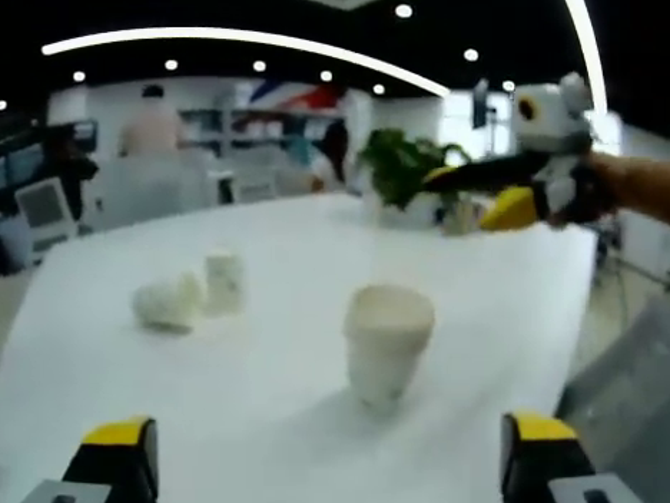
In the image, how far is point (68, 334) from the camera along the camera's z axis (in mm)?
309

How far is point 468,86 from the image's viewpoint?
16.977 feet

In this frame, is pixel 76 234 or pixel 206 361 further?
pixel 76 234

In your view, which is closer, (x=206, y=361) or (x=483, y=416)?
(x=483, y=416)

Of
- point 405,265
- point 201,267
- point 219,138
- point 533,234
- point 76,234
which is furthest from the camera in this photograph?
point 219,138

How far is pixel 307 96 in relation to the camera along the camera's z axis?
18.496 ft

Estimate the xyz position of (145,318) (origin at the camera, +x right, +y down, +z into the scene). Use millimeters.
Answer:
(-253, 84, 344)

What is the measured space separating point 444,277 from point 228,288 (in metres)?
0.396

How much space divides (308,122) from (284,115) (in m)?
0.555

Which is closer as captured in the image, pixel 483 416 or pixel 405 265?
pixel 483 416

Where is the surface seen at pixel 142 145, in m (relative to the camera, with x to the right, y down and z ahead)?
(-1.416, -0.849, 1.868)

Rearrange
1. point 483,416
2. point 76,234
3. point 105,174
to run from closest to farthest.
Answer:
point 483,416
point 105,174
point 76,234

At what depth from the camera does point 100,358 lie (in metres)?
0.278

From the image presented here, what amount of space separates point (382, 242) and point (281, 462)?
24.20 inches

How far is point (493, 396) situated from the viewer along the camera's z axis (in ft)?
0.874

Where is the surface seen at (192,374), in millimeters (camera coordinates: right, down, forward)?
(-152, 128, 281)

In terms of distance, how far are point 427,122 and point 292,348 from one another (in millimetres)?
6411

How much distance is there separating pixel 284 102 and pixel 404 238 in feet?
18.151

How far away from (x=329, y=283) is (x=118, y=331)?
349mm

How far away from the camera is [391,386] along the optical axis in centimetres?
22.4

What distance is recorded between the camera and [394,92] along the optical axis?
612.4 cm

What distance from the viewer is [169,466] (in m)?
0.170

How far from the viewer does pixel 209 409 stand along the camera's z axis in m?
0.239
